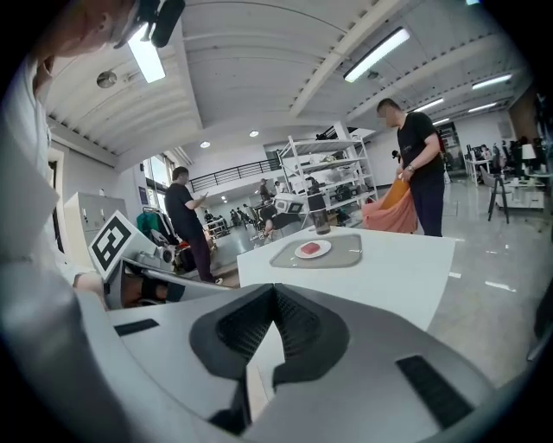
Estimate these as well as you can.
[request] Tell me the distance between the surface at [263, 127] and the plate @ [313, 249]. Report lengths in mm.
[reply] 2729 millimetres
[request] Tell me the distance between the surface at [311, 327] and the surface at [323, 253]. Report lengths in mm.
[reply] 447 millimetres
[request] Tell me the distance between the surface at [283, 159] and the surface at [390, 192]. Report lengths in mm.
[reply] 2005 millimetres
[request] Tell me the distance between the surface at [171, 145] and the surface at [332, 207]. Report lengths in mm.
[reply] 3108 millimetres
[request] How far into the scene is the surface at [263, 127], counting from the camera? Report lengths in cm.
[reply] 231.8 centimetres
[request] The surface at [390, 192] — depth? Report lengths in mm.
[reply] 1250 millimetres
